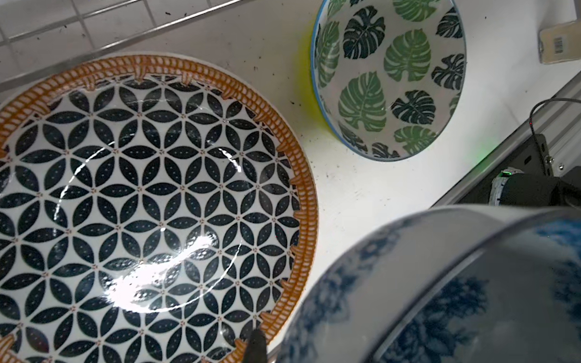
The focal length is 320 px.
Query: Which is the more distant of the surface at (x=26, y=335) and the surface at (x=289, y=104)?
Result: Probably the surface at (x=289, y=104).
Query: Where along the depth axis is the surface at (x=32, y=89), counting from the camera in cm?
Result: Looks like 14.5 cm.
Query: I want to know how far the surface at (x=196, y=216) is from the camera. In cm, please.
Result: I'd estimate 22.2 cm.
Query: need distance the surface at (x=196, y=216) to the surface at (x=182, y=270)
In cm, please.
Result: Around 3.7 cm, point to point.
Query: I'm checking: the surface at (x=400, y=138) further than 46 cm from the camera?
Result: No.
